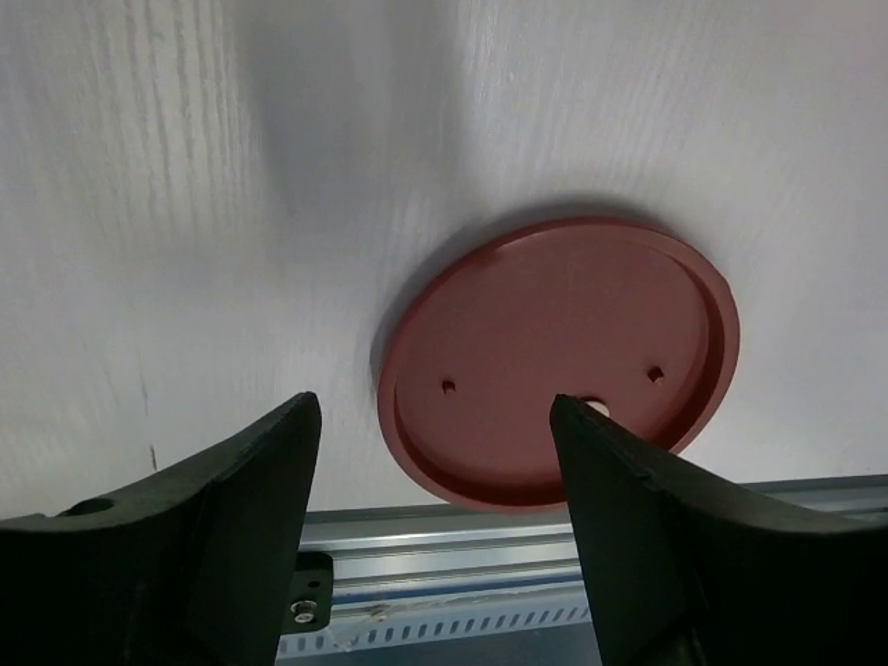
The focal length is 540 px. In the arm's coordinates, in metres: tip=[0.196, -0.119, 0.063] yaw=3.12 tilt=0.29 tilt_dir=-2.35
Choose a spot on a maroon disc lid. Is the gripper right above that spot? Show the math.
Maroon disc lid: at (600, 311)
Where the gripper would land: (414, 318)
Gap right in the image ≈ 0.070 m
Gap up in the image ≈ -0.007 m
Image right, in the arm's axes = (cos(yaw), sin(yaw)) = (cos(3.12), sin(3.12)) = (-1.000, 0.022)
Image up, in the arm's axes = (-sin(yaw), cos(yaw)) = (-0.022, -1.000)
Move = gap right * image right + gap up * image up = 0.070 * (-1.000, 0.022) + (-0.007) * (-0.022, -1.000) = (-0.070, 0.009) m
Target = tip + move = (0.196, -0.119) + (-0.070, 0.009) = (0.126, -0.110) m
Distance to move = sqrt((-0.070)^2 + 0.009^2) = 0.071 m
Lined up (within 0.02 m)? 0.071 >= 0.02, so no
